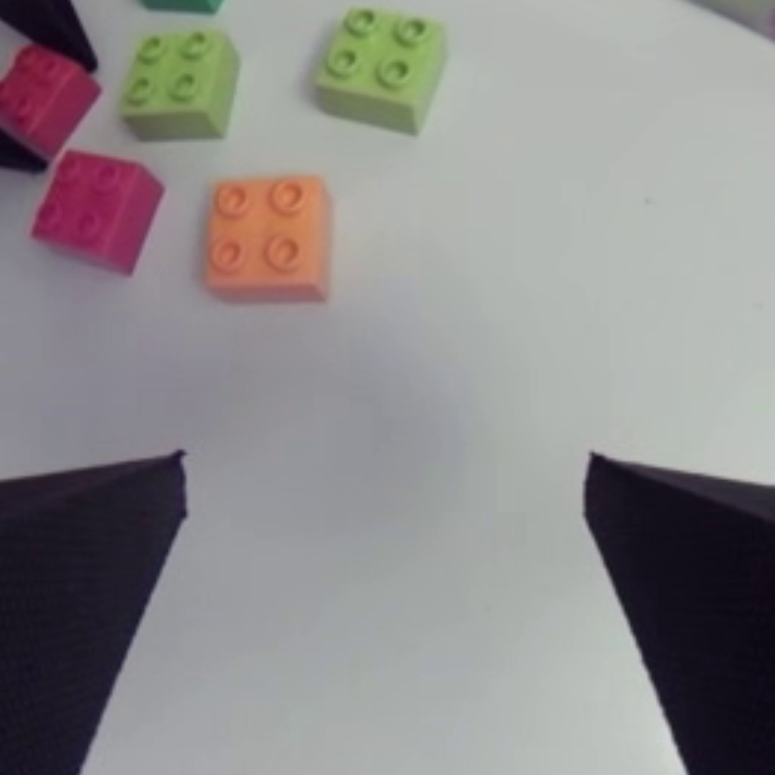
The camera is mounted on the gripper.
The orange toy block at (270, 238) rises 2 cm from the tabletop.
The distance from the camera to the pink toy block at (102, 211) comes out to 19 cm.
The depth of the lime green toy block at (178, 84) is 20 cm.
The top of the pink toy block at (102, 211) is 2 cm above the tabletop.
